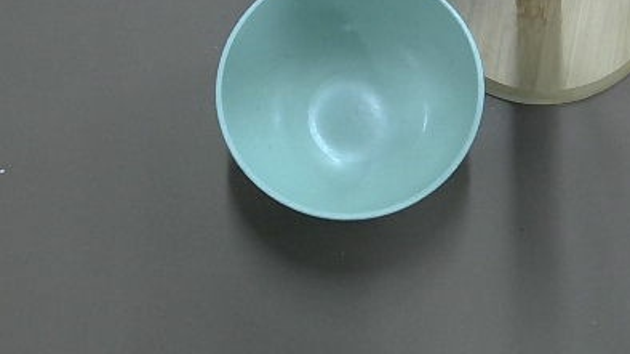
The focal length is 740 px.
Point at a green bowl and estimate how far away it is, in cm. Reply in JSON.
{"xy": [350, 85], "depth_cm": 41.7}
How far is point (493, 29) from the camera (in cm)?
42.2
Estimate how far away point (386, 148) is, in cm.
40.9
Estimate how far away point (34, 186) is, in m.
0.424
